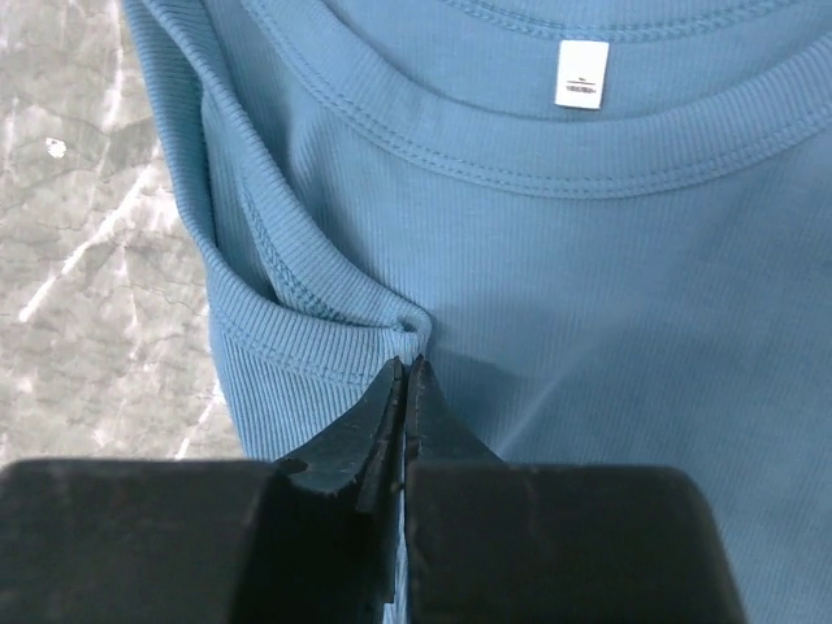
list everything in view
blue garment, small white tag, dark gripper jaws, mottled grey surface
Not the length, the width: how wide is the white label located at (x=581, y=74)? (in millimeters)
12 mm.
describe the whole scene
A blue ribbed garment lies on a mottled grey surface, with its round neckline at the top and a small white tag inside the collar. Dark gripper jaws come in from the bottom, with their tips together at a folded, hemmed edge of the fabric. The grey surface shows on the left and has some pale streaks.
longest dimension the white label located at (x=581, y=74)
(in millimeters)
17 mm.
